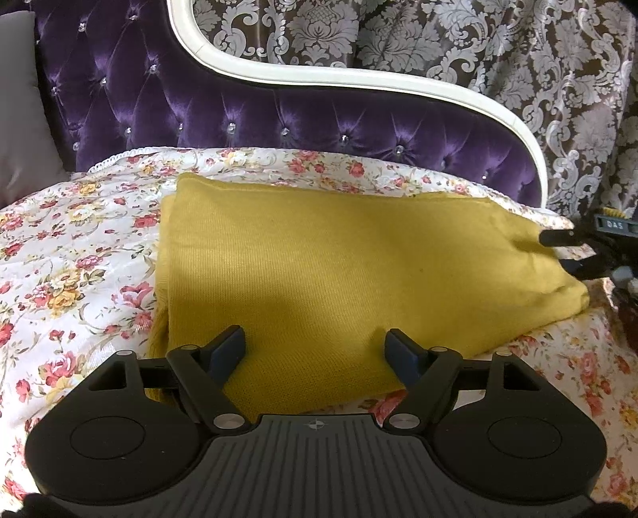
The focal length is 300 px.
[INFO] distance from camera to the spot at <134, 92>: 372 millimeters
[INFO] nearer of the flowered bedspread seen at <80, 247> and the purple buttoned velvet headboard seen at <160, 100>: the flowered bedspread
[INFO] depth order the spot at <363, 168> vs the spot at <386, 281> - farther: the spot at <363, 168>
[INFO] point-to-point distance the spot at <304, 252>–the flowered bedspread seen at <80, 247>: 188 millimeters
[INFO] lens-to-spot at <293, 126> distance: 447 millimeters
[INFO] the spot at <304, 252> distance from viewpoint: 188 millimeters
